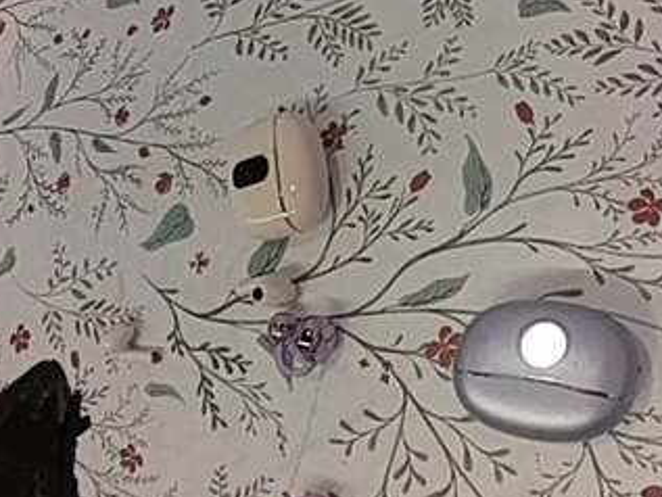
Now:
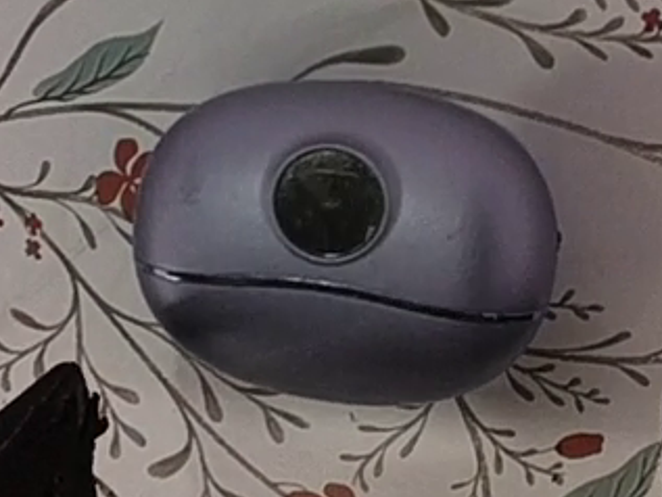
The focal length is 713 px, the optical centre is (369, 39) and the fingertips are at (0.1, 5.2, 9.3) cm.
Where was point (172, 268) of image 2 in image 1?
[474, 370]
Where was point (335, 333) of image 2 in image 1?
[541, 402]
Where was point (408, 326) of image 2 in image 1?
[572, 400]
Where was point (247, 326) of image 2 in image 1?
[503, 399]
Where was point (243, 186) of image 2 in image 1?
[508, 338]
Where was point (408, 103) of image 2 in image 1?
[582, 311]
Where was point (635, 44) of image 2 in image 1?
out of view
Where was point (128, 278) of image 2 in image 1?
[436, 394]
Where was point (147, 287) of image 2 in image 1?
[458, 383]
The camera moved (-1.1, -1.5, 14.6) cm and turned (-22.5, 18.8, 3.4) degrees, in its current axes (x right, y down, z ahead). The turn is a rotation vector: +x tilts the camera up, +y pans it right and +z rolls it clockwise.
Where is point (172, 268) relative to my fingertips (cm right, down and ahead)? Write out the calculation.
Match in image 1: (474, 370)
Lens distortion: too large to triangulate
Depth by eye ≈ 9.3 cm
Right of the camera ≈ -2.7 cm
Down from the camera ≈ 3.2 cm
From the fingertips = (right, down, depth) - fingertips = (-2.7, 3.2, 9.3) - (0.1, 5.2, 9.3) = (-2.8, -2.0, 0.0) cm
Would closing now pinch that exact spot? no
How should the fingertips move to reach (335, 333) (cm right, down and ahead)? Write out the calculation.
Match in image 1: (541, 402)
Lens distortion: too large to triangulate
Depth by eye ≈ 9.0 cm
Right of the camera ≈ -0.5 cm
Down from the camera ≈ 3.9 cm
From the fingertips = (right, down, depth) - fingertips = (-0.5, 3.9, 9.0) - (0.1, 5.2, 9.3) = (-0.6, -1.3, -0.3) cm
Would closing now pinch that exact spot? maybe
